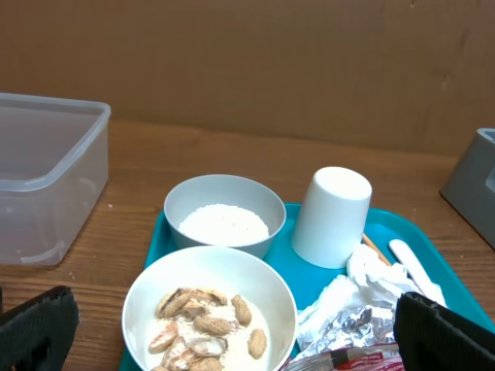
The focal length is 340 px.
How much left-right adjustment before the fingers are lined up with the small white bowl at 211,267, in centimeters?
Left: 2.1 centimeters.
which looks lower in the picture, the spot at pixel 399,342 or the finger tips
The spot at pixel 399,342.
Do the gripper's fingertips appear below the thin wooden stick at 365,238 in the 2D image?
Yes.
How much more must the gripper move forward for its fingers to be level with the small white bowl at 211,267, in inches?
6.0 inches.
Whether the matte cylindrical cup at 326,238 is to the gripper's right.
Yes.
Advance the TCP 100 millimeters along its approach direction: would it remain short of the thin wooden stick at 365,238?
Yes.
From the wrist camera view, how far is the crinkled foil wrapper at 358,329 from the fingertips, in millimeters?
193 millimeters.
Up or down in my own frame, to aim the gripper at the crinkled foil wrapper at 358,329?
Down.
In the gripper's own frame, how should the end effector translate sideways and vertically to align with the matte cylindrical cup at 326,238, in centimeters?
Right: 8.6 centimeters, down: 11.6 centimeters.
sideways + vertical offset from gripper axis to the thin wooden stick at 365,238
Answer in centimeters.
Right: 13.8 centimeters, down: 13.7 centimeters.
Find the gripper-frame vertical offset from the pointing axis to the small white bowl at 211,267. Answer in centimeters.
Down: 11.3 centimeters.
